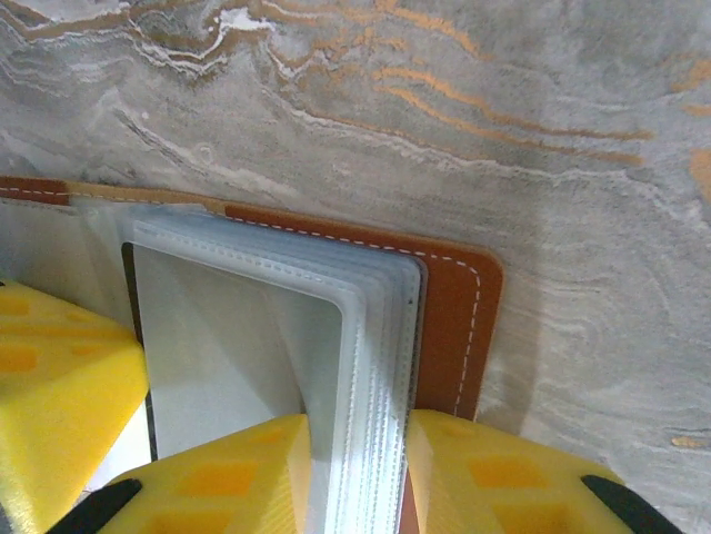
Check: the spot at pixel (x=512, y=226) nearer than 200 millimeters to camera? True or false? true
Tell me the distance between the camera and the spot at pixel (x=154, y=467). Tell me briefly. The spot at pixel (x=154, y=467) sits about 68 millimeters away.
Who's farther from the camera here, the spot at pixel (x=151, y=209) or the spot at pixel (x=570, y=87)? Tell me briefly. The spot at pixel (x=151, y=209) is the farther one.
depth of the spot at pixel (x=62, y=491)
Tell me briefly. Roughly 84 millimeters.
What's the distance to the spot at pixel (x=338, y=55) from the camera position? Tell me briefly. Its depth is about 74 millimeters.
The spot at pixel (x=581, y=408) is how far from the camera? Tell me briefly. About 81 millimeters.
